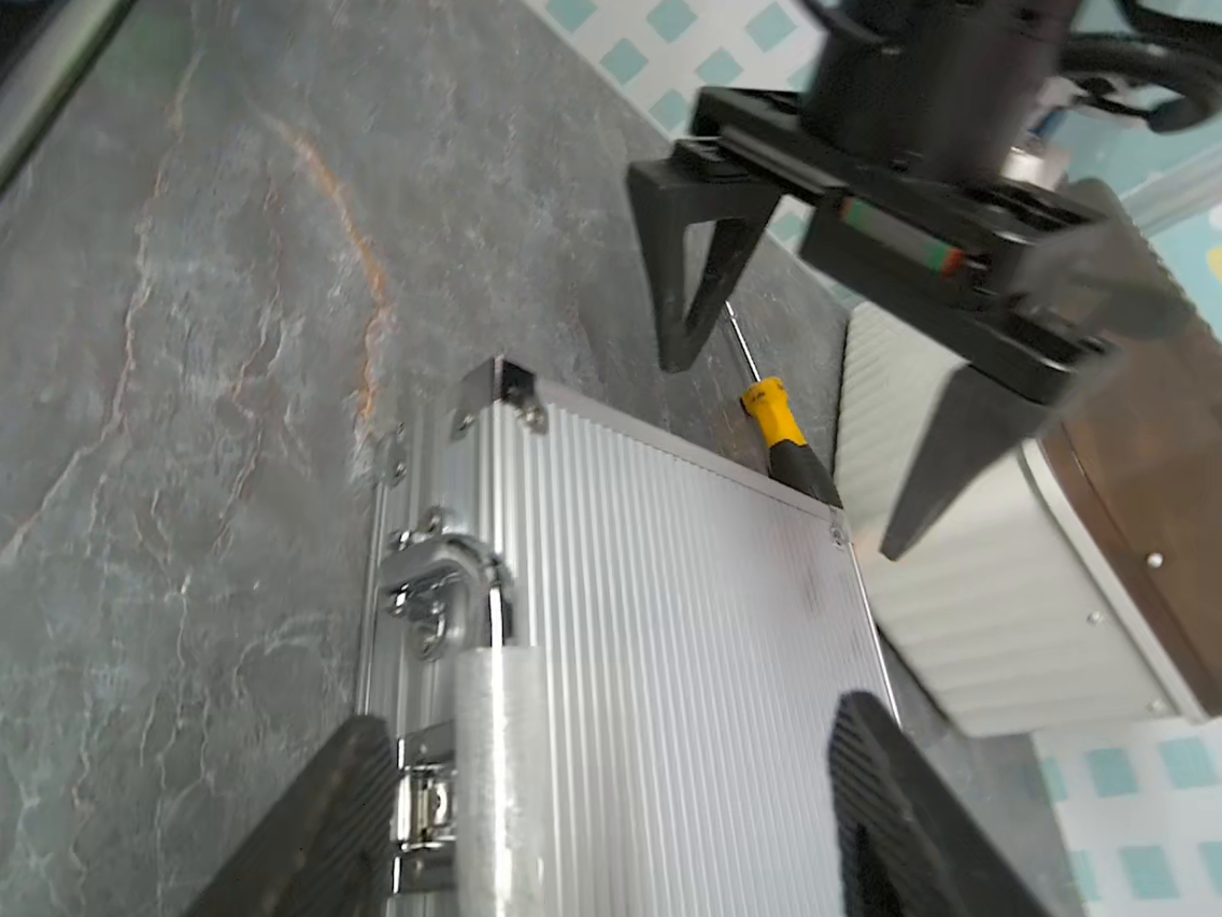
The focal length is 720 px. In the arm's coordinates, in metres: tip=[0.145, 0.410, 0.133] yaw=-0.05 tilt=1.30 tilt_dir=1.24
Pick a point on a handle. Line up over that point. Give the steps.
Handle: pixel (497, 795)
Going straight down, the gripper lands at: (203, 874)
Error right in the image ≈ 0.026 m
Error up in the image ≈ 0.009 m
Image right, in the arm's axes = (cos(yaw), sin(yaw)) = (cos(-0.05), sin(-0.05)) = (0.999, -0.050)
Image up, in the arm's axes = (-sin(yaw), cos(yaw)) = (0.050, 0.999)
Move = error right * image right + error up * image up = 0.026 * (0.999, -0.050) + 0.009 * (0.050, 0.999) = (0.026, 0.008) m
Target = tip + move = (0.145, 0.410) + (0.026, 0.008) = (0.171, 0.418) m
Distance to move = sqrt(0.026^2 + 0.008^2) = 0.027 m
Lined up to begin with (within 0.02 m)? 0.027 >= 0.02, so no
